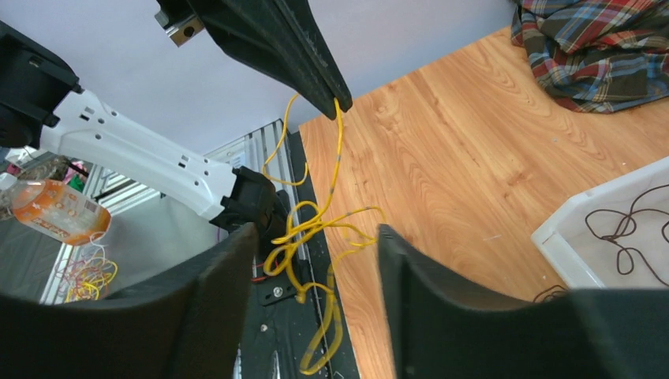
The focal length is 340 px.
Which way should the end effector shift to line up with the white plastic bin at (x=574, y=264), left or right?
Easy: right.
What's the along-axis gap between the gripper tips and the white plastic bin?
79 mm from the fingertips.
